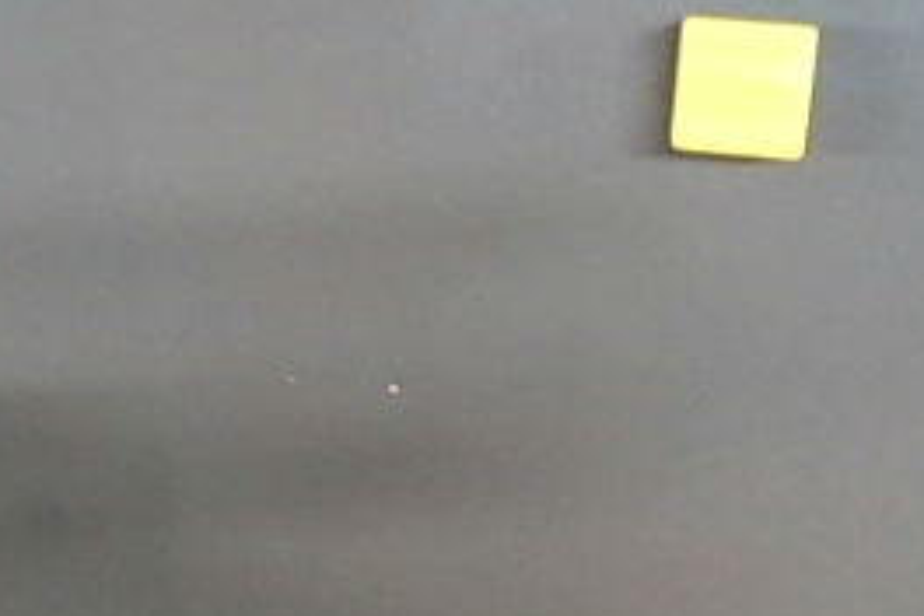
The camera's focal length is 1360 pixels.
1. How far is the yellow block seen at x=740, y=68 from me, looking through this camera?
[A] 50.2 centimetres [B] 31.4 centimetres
A
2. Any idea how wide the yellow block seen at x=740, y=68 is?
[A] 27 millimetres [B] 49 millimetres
B
